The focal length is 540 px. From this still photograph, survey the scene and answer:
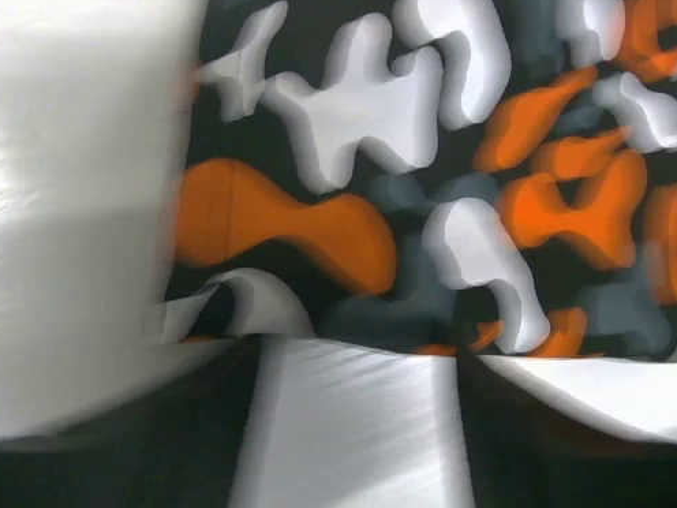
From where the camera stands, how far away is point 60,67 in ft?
0.39

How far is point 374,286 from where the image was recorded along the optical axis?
6.18 inches

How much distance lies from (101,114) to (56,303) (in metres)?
0.04

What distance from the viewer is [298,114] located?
145 mm

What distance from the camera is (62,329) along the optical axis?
125mm

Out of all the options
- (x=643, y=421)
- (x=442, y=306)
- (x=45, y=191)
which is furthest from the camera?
(x=643, y=421)

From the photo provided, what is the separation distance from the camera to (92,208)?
12.6 centimetres

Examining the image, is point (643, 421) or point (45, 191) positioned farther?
point (643, 421)

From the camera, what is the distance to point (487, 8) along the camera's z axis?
0.540ft

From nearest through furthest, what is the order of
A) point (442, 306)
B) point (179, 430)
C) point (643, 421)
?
point (179, 430) → point (442, 306) → point (643, 421)

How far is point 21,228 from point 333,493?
0.357ft

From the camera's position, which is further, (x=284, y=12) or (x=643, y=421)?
(x=643, y=421)

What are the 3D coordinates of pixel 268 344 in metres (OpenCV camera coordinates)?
(-0.019, 0.024, 0.142)

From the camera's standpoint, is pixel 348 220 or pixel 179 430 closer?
pixel 179 430

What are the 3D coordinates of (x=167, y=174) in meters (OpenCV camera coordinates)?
(-0.042, -0.019, 0.134)

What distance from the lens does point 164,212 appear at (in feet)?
0.44

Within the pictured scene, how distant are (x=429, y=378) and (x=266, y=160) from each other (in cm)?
8.4

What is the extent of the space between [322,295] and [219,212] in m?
0.04

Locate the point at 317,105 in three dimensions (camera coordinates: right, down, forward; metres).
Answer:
(-0.006, -0.039, 0.147)

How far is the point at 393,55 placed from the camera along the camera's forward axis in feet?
0.51

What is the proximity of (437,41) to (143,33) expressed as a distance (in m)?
0.08

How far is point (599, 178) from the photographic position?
0.20 meters

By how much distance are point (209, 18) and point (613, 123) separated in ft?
0.49
